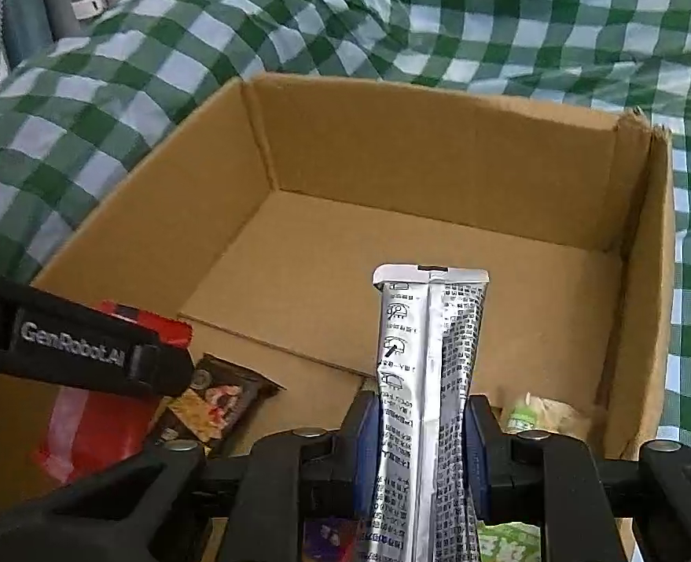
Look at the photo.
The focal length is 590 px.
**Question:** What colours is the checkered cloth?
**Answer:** Green and white

**Question:** depth of the point located at <216, 399>
(Unit: cm) Use a full sentence.
**Answer:** The camera sees the point located at <216, 399> at a depth of 31.2 centimeters.

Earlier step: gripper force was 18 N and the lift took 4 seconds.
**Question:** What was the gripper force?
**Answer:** 18 N

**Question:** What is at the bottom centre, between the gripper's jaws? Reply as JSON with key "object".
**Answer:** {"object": "silver printed packet"}

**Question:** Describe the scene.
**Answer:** A black gripper holds a long silver printed packet over an open cardboard box. Several other colourful packages lie in the box, including a red one and a dark one on the left. The box sits on a checkered cloth.

